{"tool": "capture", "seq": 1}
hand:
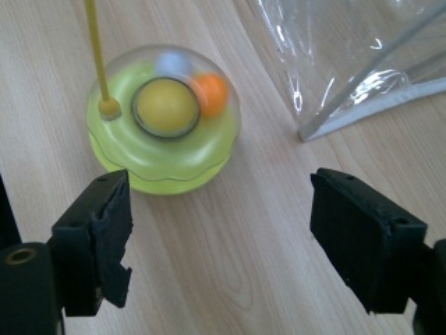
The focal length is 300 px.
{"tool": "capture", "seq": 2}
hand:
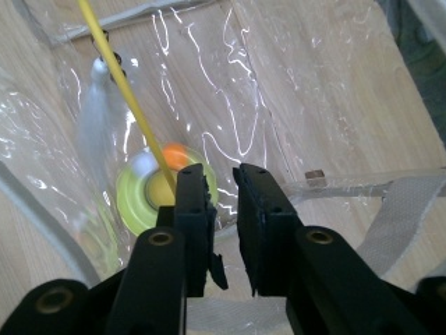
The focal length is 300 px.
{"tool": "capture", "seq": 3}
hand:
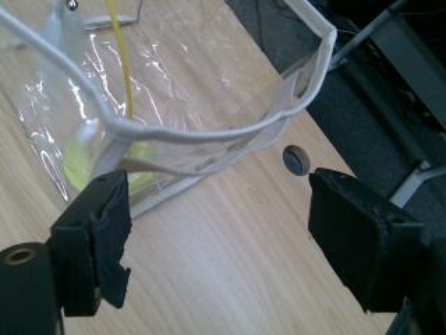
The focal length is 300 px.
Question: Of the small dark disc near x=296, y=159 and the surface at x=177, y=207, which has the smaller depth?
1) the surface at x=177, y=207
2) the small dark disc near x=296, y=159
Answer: 1

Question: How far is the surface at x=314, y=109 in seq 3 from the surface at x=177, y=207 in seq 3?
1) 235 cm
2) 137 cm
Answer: 2

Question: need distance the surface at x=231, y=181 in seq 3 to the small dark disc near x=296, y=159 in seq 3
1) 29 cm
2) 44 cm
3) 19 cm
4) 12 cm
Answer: 4

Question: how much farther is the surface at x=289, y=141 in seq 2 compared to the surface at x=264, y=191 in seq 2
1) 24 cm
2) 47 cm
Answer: 1

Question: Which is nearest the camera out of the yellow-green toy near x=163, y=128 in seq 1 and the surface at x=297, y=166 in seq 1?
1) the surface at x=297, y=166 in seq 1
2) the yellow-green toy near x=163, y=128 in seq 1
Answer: 2

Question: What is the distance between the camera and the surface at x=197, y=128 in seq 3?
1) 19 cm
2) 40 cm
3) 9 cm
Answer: 2

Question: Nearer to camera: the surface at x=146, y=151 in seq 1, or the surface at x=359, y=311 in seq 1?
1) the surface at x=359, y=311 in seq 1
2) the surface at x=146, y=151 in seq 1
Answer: 2

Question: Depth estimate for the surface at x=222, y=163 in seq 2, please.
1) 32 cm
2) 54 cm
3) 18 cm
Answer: 1

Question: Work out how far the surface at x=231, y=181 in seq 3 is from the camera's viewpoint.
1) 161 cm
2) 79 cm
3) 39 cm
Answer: 3

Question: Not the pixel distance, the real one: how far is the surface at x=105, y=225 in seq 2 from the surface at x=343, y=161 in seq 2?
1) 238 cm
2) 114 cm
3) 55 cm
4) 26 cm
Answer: 4

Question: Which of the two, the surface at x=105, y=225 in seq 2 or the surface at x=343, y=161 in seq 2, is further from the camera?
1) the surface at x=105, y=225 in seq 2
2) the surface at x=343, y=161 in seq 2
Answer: 2

